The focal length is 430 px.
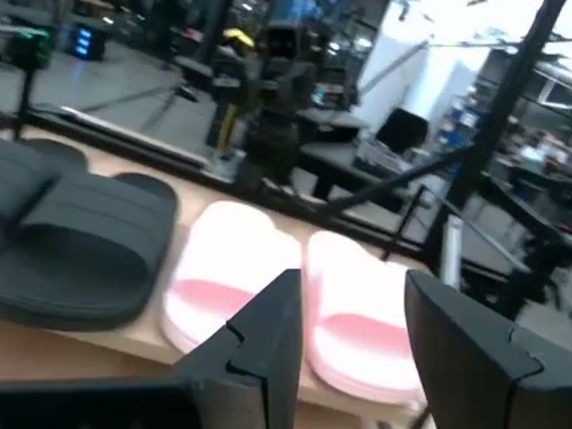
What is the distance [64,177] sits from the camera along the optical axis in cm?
33.7

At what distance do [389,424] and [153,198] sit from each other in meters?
0.276

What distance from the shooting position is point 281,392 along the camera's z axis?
7.5 centimetres

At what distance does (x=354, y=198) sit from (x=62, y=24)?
4641 millimetres

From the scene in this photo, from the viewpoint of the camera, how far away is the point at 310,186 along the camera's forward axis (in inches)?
41.01

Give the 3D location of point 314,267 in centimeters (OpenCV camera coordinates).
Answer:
(2.8, 5.2, 41.9)

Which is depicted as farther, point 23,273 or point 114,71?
point 114,71

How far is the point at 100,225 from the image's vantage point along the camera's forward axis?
12.19 inches

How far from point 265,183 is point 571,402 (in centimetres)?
72.8

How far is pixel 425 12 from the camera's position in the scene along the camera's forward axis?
155.56 inches

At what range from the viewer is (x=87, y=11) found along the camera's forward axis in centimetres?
458.0

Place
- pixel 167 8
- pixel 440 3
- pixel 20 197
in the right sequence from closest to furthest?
pixel 20 197
pixel 440 3
pixel 167 8

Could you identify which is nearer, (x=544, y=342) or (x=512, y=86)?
(x=544, y=342)

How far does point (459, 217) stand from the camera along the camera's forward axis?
802mm

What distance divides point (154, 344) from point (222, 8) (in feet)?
3.663

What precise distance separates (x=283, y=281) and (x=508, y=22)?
14.630 ft

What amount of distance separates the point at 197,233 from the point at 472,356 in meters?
0.311

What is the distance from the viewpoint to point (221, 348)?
0.223 feet

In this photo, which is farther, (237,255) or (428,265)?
(428,265)

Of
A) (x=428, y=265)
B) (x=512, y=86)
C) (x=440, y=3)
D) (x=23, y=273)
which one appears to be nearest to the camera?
(x=23, y=273)

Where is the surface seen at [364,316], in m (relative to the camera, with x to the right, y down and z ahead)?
(0.061, 0.078, 0.331)

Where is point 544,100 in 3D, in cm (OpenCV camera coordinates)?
(252.2, -110.9, 402.0)

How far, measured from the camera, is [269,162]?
2.494 feet
